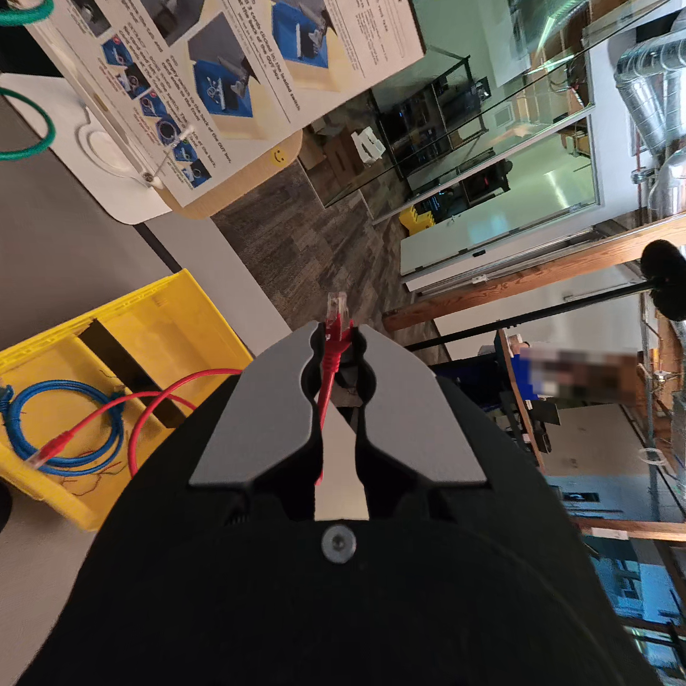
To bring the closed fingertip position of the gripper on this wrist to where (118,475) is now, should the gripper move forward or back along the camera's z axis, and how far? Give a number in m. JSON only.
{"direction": "forward", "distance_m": 0.253}

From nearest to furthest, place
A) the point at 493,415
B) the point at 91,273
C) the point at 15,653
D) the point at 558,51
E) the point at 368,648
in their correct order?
the point at 368,648
the point at 15,653
the point at 91,273
the point at 493,415
the point at 558,51

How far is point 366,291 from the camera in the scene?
3175 millimetres

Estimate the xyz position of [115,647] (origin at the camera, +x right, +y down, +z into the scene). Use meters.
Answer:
(-0.031, 0.042, 0.040)

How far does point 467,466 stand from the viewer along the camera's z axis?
0.220 ft

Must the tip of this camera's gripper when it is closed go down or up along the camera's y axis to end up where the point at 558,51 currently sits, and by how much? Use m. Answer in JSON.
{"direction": "up", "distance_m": 4.059}

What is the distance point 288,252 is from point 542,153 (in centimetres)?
437.1

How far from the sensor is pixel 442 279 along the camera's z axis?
169.02 inches

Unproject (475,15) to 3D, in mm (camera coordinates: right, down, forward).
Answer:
(2166, -5338, 4697)

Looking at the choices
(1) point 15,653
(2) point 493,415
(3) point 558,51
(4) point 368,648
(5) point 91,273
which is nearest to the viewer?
(4) point 368,648

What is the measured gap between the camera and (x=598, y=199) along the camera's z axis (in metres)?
3.182

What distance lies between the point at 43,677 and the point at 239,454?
3.9cm

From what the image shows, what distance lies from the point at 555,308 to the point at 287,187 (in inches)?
82.18

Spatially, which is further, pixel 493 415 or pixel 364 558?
pixel 493 415

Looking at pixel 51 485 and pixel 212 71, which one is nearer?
pixel 51 485

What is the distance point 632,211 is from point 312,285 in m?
3.793

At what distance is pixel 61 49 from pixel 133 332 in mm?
355

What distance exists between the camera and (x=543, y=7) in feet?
13.639

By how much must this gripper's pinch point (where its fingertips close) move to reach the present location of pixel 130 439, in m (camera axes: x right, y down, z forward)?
(-0.290, 0.139, 0.250)

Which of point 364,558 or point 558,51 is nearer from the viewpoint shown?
point 364,558

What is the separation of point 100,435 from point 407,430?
488 mm

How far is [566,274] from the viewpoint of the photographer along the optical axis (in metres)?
2.497

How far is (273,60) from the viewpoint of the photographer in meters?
0.367

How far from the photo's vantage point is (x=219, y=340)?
515 millimetres

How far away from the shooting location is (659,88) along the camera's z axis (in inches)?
88.27

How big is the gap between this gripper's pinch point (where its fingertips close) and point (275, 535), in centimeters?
10.3

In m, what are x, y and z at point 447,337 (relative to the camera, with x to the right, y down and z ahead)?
(0.692, -0.034, 1.906)
